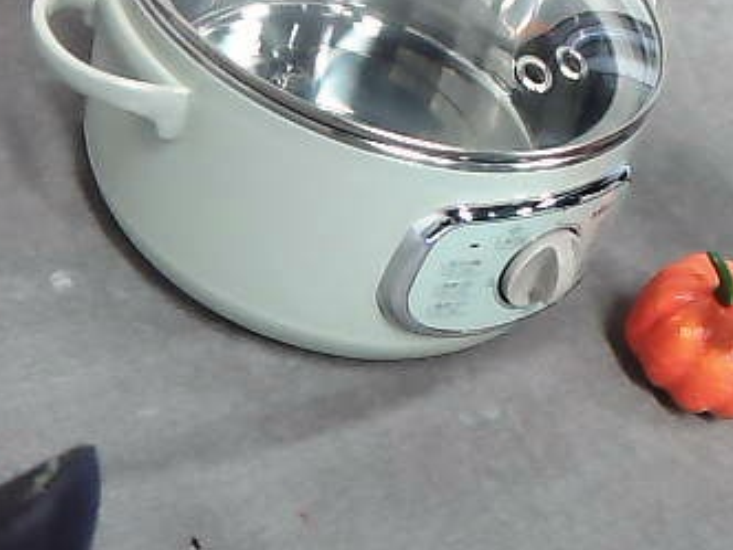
Q: How much distance separates the camera from the pot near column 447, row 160?
[A] 35.2 centimeters
[B] 16.7 centimeters
[C] 24.2 centimeters
A: A
Q: Could you tell me how far to the left or right the orange pumpkin is from the fingers?
[A] right by 11.9 centimeters
[B] left by 11.9 centimeters
A: A
Q: Camera-to-orange pumpkin range?
[A] 47.1 centimeters
[B] 32.0 centimeters
[C] 21.7 centimeters
A: A
Q: Is the arm lined up on the pot, give or take 3 centimeters?
[A] No
[B] Yes
A: B
